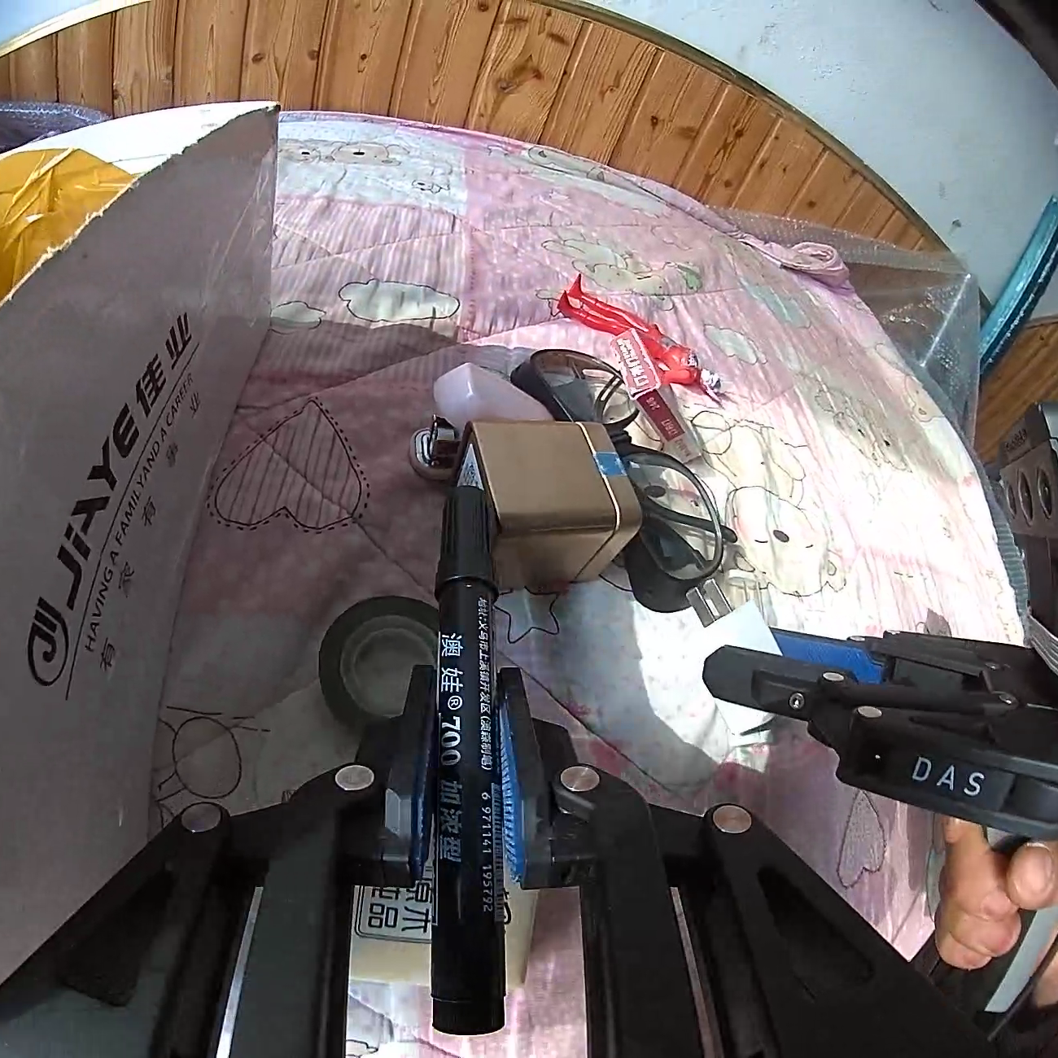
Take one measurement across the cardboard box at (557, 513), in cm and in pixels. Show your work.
True span: about 6.2 cm
Edges: (525, 422), (581, 580)
Span in pixels = sqrt((581 - 525)^2 + (580 - 422)^2) = 168 px
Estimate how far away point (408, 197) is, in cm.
33.5
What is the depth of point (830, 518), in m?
0.261
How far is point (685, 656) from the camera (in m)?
0.189
